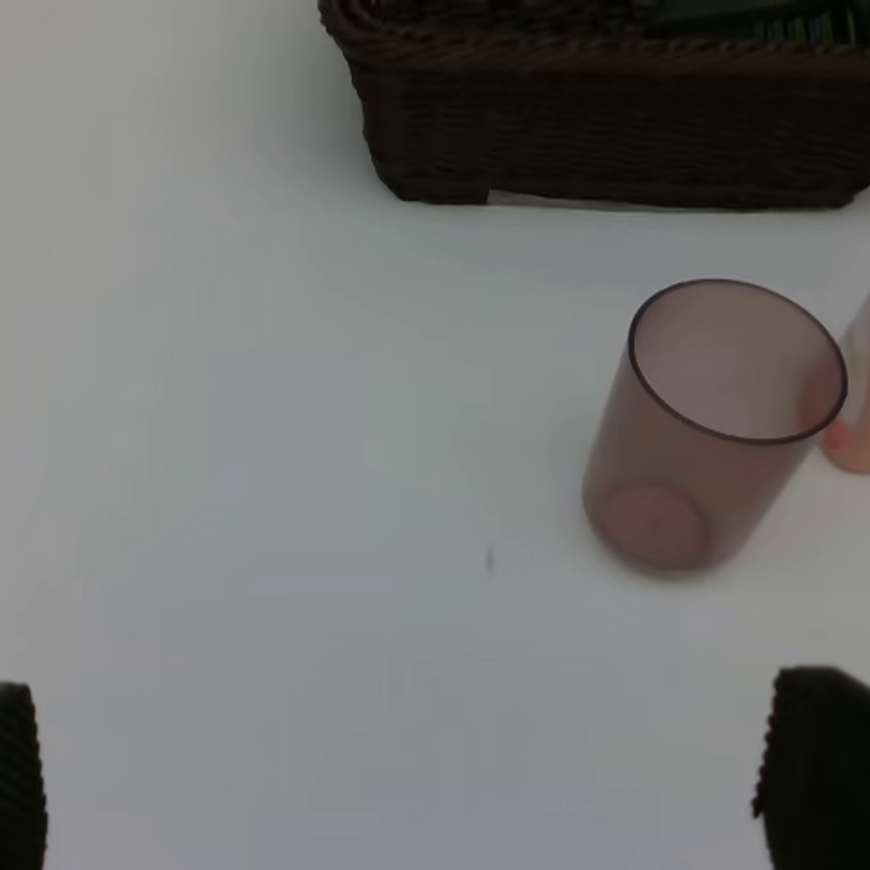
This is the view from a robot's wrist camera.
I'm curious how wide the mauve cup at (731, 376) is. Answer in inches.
Roughly 2.7 in.

